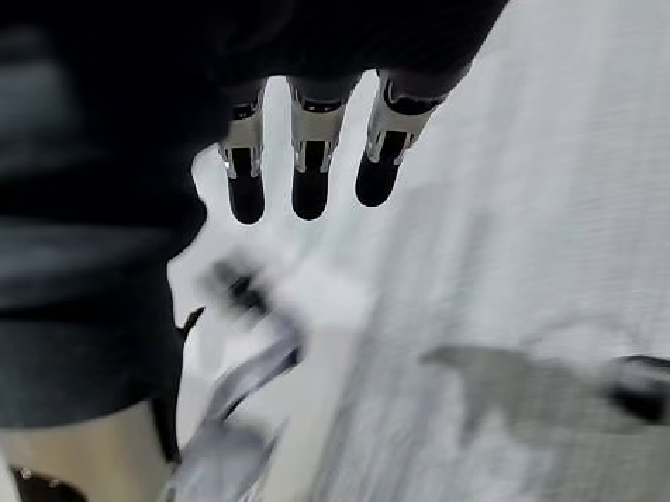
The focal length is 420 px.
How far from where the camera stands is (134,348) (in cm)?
6.1

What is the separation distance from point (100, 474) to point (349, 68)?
0.313 feet

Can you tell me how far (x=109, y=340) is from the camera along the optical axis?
5.7 cm

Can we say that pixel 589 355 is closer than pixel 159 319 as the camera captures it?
No

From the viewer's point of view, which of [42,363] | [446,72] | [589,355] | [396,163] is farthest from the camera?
[589,355]

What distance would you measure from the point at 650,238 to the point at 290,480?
0.467 meters

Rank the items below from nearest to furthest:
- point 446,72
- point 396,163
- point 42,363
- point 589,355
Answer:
1. point 42,363
2. point 446,72
3. point 396,163
4. point 589,355

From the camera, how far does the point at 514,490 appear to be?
451 millimetres

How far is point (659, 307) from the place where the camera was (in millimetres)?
447

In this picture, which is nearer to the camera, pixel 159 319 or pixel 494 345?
pixel 159 319

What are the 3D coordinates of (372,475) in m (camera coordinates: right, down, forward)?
(0.045, 0.277, 0.514)

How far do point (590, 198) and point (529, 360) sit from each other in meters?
0.185

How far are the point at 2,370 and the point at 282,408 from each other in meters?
0.429

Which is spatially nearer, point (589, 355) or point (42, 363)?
point (42, 363)

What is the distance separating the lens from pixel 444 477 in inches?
18.95

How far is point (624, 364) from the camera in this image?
0.444 m

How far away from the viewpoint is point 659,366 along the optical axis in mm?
432

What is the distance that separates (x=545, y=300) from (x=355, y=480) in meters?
0.307

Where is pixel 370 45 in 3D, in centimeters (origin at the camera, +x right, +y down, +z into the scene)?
(0.5, -3.0, 6.6)

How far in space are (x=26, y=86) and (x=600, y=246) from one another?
0.537 m

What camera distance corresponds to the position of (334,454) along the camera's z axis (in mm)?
540

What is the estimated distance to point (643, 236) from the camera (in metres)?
0.469

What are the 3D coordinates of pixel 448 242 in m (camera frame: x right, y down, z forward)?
(0.137, -0.009, 0.553)
